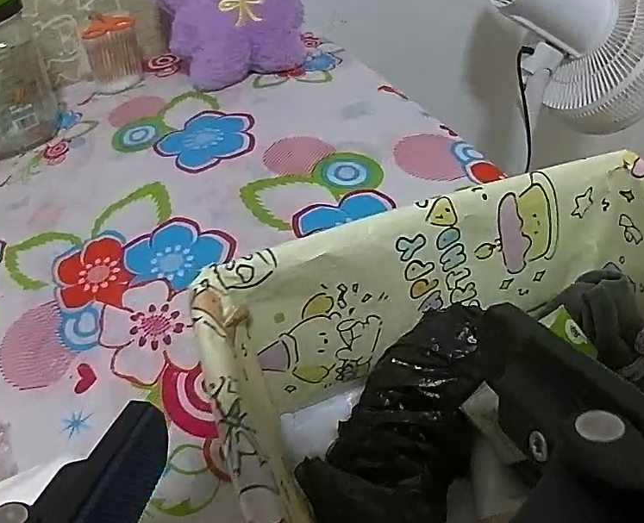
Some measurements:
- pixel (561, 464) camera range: 5.9 centimeters
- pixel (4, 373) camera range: 26.1 centimeters
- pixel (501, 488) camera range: 17.9 centimeters
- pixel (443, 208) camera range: 18.2 centimeters
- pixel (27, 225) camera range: 35.7 centimeters
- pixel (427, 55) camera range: 74.4 centimeters
